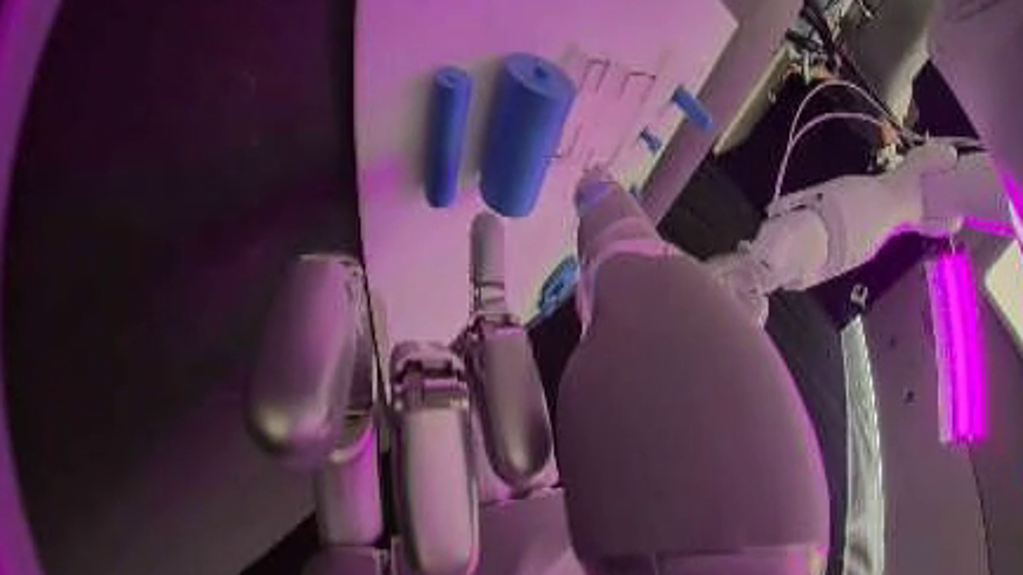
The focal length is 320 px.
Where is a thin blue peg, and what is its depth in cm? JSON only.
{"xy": [449, 135], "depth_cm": 11.1}
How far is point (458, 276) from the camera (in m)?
0.215
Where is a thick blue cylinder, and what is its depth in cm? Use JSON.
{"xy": [524, 130], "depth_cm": 12.4}
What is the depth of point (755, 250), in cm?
39.6
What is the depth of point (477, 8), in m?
0.097
